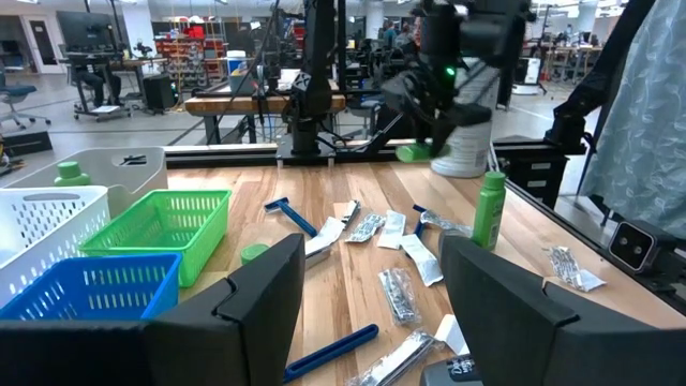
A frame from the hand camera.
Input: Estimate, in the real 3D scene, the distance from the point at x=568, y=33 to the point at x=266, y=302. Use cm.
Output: about 489.3cm
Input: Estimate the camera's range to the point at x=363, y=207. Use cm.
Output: about 54.9cm
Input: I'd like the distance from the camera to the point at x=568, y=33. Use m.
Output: about 3.846m
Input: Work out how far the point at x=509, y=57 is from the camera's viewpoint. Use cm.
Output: about 41.4cm
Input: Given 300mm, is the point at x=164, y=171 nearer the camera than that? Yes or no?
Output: no
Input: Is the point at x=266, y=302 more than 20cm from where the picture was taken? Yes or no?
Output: no
